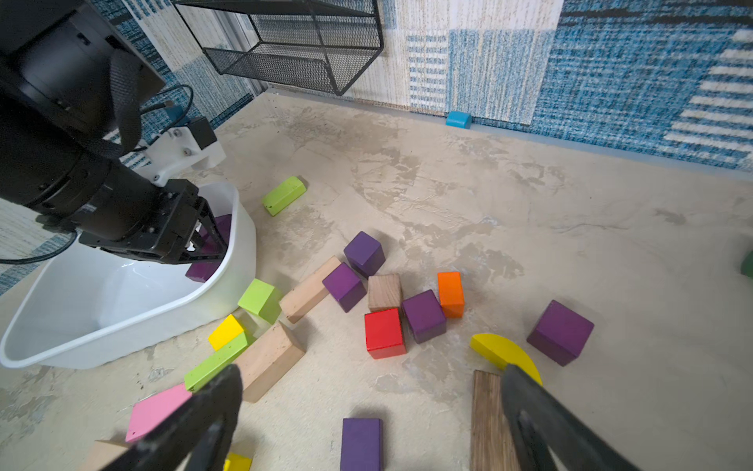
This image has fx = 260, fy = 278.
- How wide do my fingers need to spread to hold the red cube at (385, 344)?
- That'd be about 1.2 inches.
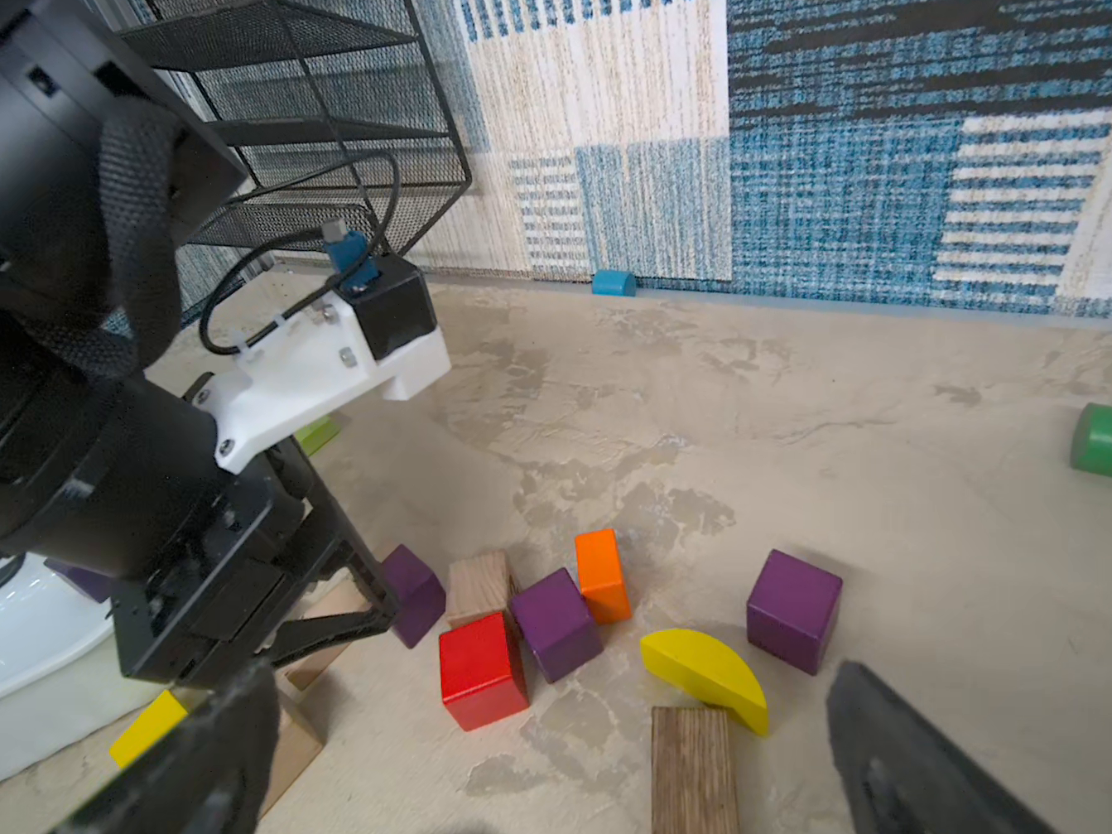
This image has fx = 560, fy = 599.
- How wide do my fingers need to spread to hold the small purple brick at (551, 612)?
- That'd be about 1.2 inches.
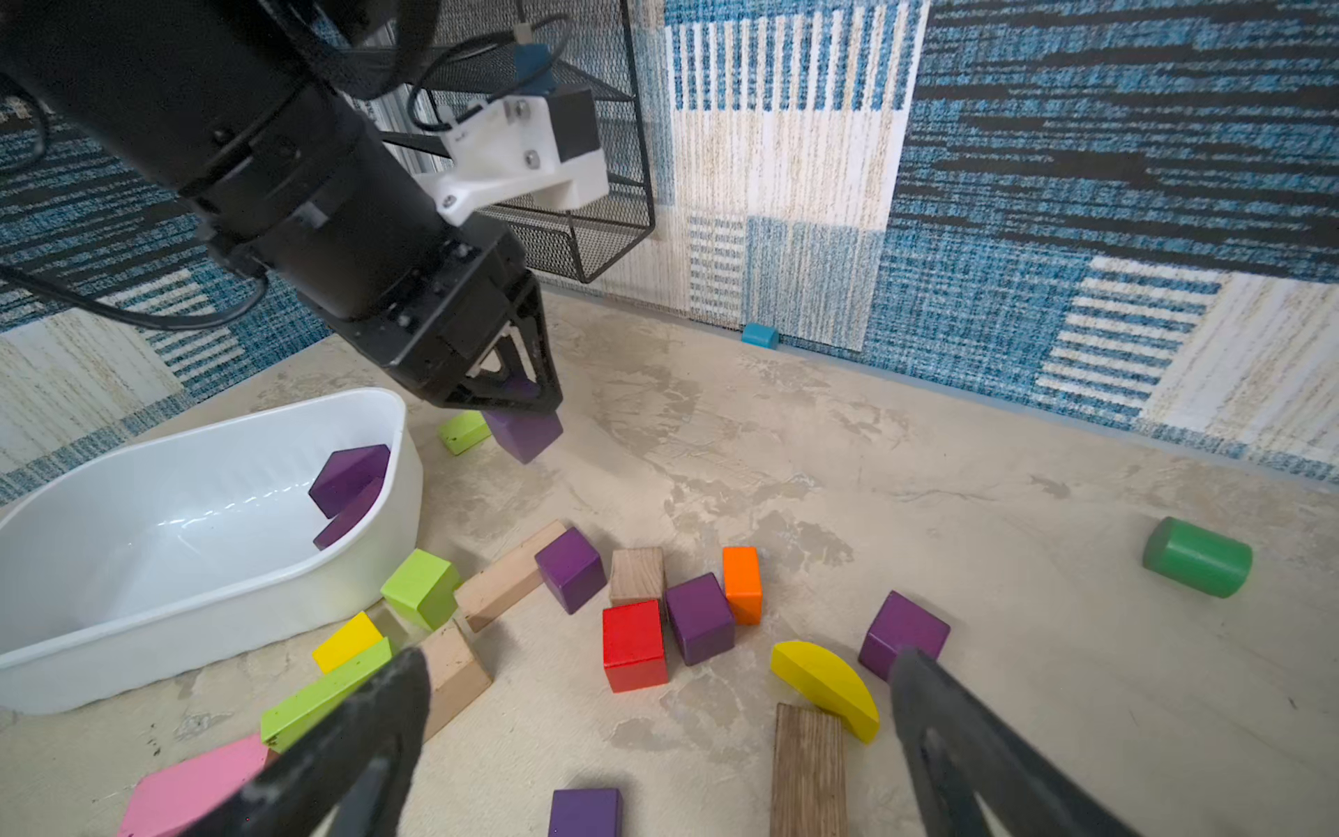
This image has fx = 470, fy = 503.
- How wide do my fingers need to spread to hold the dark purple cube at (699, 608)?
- That'd be about 1.3 inches.
